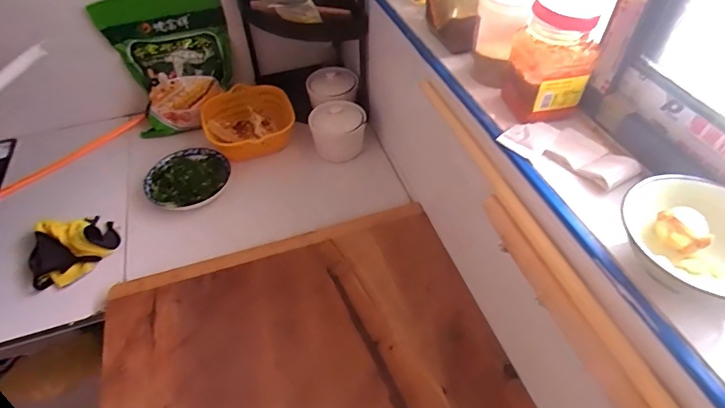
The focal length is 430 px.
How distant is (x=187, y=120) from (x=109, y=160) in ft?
0.704

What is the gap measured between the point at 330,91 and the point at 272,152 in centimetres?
21.3

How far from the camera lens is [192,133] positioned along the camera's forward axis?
1.095 meters

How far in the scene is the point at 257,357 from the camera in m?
0.682

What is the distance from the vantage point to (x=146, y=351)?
2.260 ft

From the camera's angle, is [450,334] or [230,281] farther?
[230,281]

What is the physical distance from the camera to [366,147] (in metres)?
1.017

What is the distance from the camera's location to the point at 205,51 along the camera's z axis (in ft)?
3.492

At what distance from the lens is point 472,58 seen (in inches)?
24.84

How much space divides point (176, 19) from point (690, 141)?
1035 millimetres

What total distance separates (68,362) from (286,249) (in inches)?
26.78

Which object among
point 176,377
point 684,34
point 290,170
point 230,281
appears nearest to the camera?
point 684,34

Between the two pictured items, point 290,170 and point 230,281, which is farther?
point 290,170

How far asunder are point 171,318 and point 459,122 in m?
0.560

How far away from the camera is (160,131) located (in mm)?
1082

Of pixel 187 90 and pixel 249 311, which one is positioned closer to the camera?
pixel 249 311

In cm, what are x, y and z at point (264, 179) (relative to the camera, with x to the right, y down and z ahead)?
(-22.1, -5.6, 97.9)

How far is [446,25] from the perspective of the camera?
0.652 m

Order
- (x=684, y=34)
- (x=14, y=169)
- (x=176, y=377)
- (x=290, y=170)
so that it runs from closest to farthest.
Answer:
(x=684, y=34) < (x=176, y=377) < (x=290, y=170) < (x=14, y=169)

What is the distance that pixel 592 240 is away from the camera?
16.94 inches

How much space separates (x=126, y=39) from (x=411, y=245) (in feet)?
2.678

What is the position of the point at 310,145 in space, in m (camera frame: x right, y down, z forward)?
(-0.121, -0.135, 1.002)

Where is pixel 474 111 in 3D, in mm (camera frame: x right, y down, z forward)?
(151, -124, 581)
